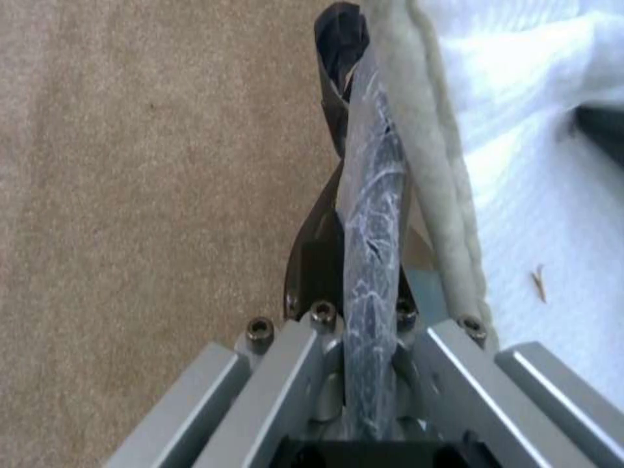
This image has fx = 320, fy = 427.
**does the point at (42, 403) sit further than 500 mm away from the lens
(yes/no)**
No

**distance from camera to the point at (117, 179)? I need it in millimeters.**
412 mm

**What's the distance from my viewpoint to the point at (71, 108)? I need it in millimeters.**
424 mm

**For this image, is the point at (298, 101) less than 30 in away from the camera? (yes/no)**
Yes

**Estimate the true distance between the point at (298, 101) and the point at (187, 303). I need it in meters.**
0.274 m

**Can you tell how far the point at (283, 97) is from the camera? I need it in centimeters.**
49.1 cm

